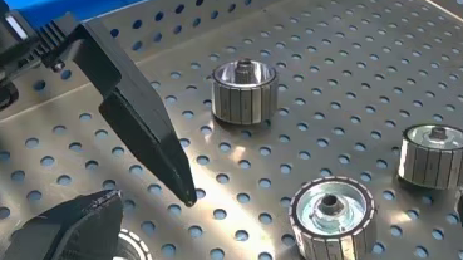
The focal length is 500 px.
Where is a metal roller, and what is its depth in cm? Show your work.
Pixel: (245, 83)
Edges: (244, 58), (244, 124)
Span in the image = 124 - 58 = 66 px
Physical span ≈ 3.8 cm
Distance from the camera = focal length × physical span / span in the image = 500 × 3.8 / 66 = 28.8 cm
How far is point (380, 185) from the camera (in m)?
0.276
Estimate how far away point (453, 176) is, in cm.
25.9
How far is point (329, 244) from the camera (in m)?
0.216
